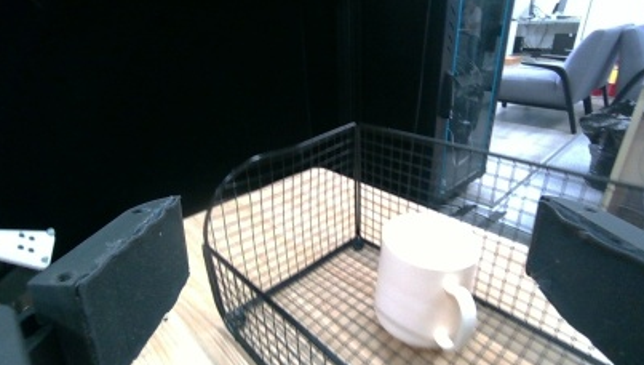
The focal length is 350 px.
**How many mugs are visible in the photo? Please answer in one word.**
One

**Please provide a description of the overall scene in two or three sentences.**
A white mug sits inside a black mesh basket on a light wood-grain surface, with two dark gripper jaws visible at either side of the view. Behind the basket, the left side is very dark, while the right side opens onto a bright room containing grey seating.

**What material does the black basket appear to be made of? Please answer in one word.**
Metal

**How much distance separates the camera from the spot at pixel 421,311? Answer in a sentence.**
The z-distance from the camera to the spot at pixel 421,311 is 0.272 m.

**how far is it the mug @ 424,277 to the spot at pixel 632,154
Answer in a sentence.**
The distance separating the mug @ 424,277 and the spot at pixel 632,154 is roughly 1.405 m.

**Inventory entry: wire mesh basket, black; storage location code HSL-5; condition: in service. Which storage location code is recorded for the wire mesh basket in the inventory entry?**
HSL-5

**How distant is the spot at pixel 430,28 from the spot at pixel 371,250? Answer in a sentence.**
As the crow flies, the spot at pixel 371,250 to the spot at pixel 430,28 is 1.147 m.

